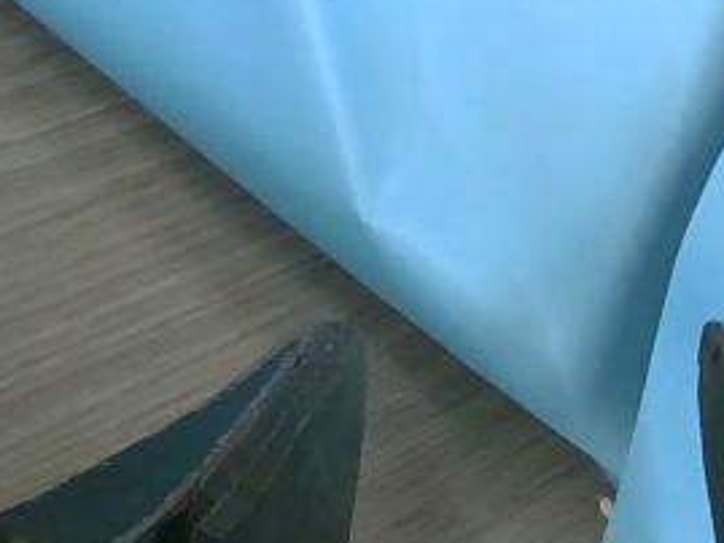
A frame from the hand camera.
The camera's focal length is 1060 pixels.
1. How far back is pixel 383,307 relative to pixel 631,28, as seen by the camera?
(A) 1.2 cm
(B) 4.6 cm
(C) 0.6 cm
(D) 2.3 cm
(B)
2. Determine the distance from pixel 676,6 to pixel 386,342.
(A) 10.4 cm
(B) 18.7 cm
(A)
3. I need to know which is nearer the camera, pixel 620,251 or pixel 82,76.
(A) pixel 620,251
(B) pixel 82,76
(A)
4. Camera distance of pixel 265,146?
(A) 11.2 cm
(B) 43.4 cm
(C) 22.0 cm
(C)
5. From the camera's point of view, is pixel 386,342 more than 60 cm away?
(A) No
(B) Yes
(A)
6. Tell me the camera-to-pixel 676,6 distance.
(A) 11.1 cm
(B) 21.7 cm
(B)
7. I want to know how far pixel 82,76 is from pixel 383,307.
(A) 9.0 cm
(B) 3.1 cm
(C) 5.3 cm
(A)
